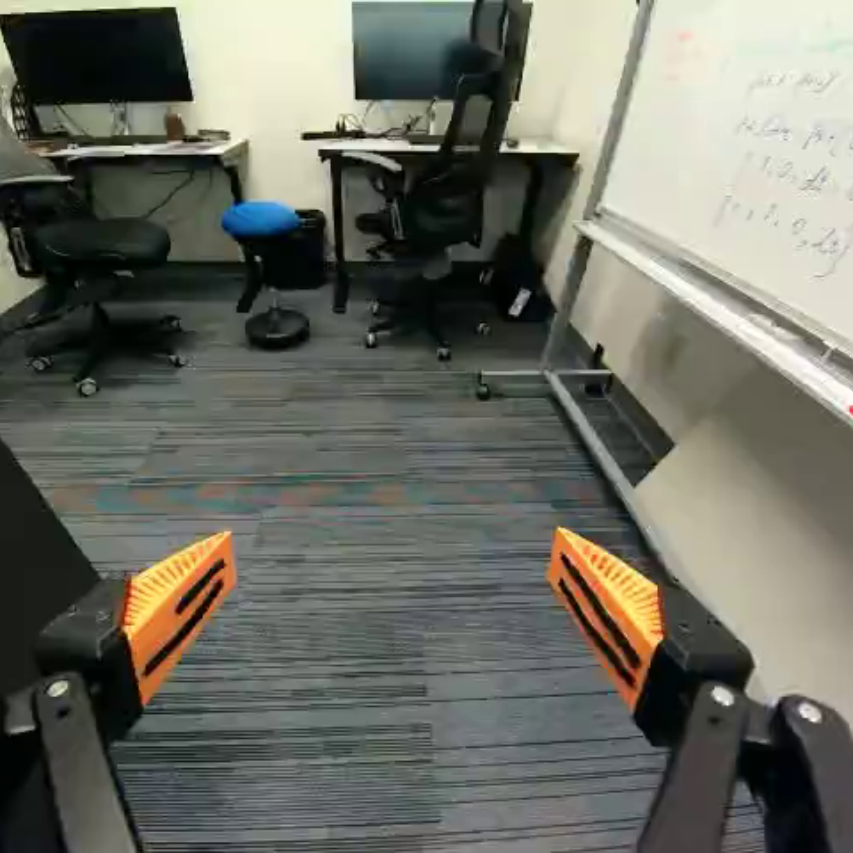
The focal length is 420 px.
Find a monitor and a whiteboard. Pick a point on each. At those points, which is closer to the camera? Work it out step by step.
Monitor: at (111, 54), depth ~ 194.6 cm
Whiteboard: at (775, 155), depth ~ 73.7 cm
Comparison: 73.7 < 194.6
Closer: whiteboard
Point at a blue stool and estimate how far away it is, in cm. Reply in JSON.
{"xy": [265, 226], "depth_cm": 171.7}
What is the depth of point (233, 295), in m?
2.642
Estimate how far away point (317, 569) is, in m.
1.154
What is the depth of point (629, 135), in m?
1.170
